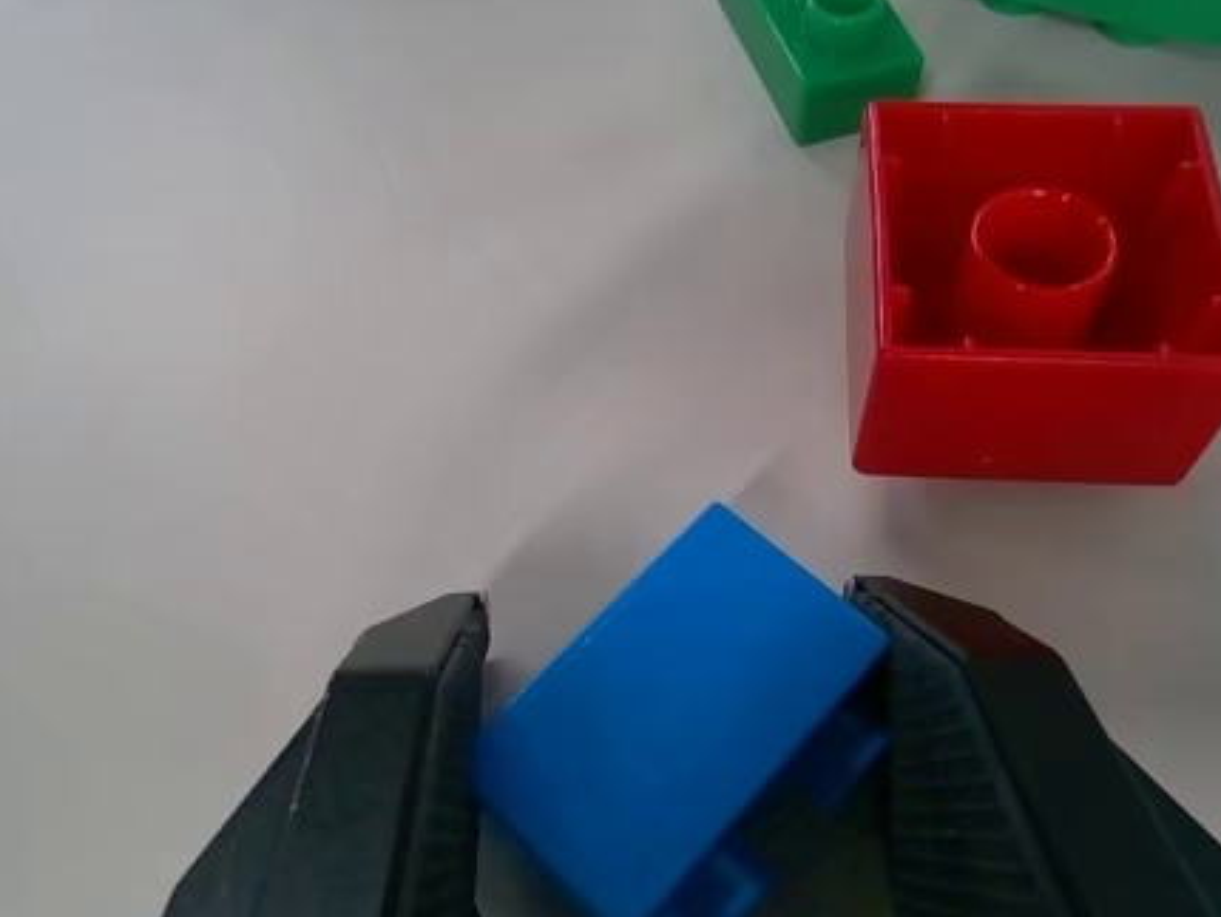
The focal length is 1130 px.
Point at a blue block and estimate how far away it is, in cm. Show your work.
Pixel: (685, 716)
Edges: (559, 884), (828, 587)
Size in the image = √((828 − 559)² + (884 − 587)²) = 401 px
Real size ≈ 3.1 cm
Depth = focal length × real size ÷ size in the image = 1130 × 3.1 ÷ 401 = 8.7 cm
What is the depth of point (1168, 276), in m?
0.101
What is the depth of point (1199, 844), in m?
0.065
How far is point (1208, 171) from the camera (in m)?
0.096
